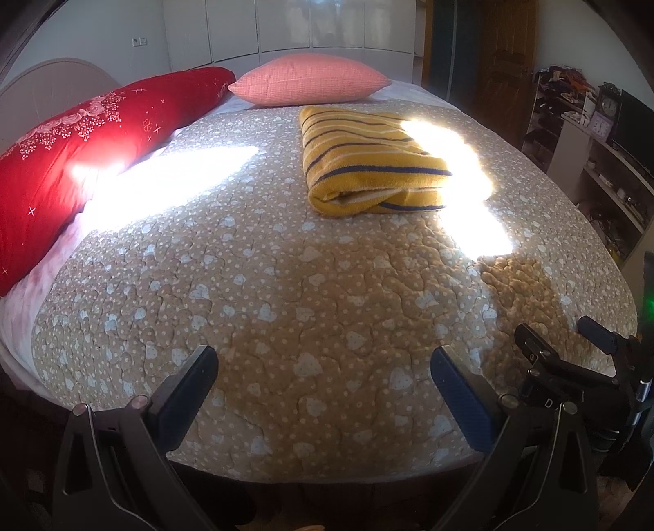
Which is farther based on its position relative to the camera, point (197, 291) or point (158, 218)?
point (158, 218)

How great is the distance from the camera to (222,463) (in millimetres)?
109

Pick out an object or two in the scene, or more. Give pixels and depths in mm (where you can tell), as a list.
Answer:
- long red pillow (82, 151)
- pink pillow (311, 80): 494 mm

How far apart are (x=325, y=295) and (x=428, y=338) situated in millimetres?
79

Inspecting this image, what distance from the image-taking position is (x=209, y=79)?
25.80 inches

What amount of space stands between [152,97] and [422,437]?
29.96 inches

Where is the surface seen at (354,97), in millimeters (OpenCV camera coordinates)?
(79, -471, 550)

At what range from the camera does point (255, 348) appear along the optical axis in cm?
15.5

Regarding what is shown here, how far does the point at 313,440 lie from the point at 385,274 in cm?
12.9

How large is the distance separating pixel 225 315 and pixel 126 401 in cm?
10.7

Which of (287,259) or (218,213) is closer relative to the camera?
(287,259)

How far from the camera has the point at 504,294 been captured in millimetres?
176

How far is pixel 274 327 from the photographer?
0.540 ft

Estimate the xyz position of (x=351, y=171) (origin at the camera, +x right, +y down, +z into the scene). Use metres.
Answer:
(0.022, -0.085, 0.197)

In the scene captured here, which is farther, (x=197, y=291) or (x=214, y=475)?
(x=197, y=291)

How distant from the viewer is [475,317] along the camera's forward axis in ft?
0.540

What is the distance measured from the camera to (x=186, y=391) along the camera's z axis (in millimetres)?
75

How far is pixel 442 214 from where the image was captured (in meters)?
0.241
